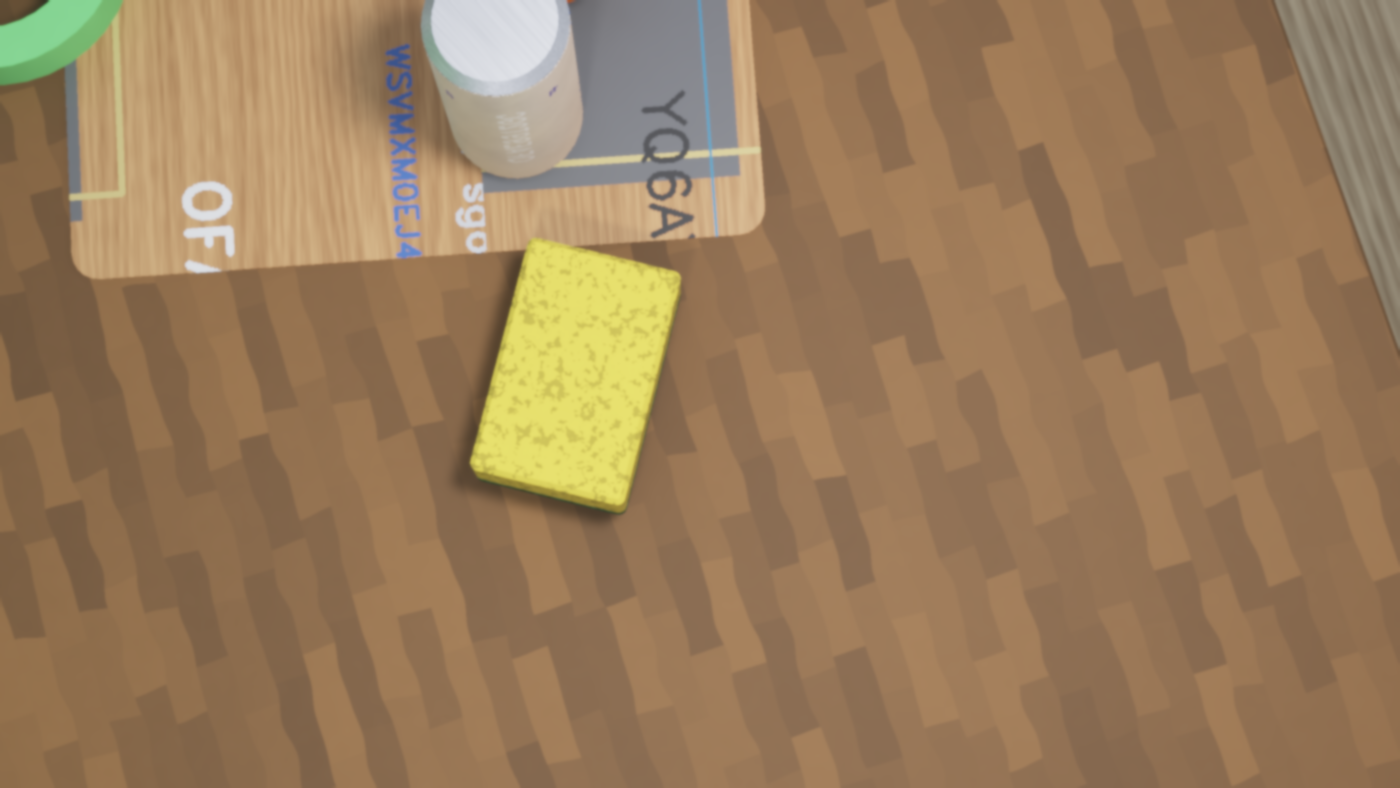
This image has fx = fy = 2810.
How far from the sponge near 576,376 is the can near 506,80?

~0.14 m

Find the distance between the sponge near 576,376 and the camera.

~1.08 m

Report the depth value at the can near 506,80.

~0.99 m

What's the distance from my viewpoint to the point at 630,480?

~1.08 m

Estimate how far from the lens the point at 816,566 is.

~1.10 m

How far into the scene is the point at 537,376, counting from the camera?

~1.08 m

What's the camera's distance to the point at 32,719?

~1.09 m

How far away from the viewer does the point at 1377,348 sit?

~1.12 m

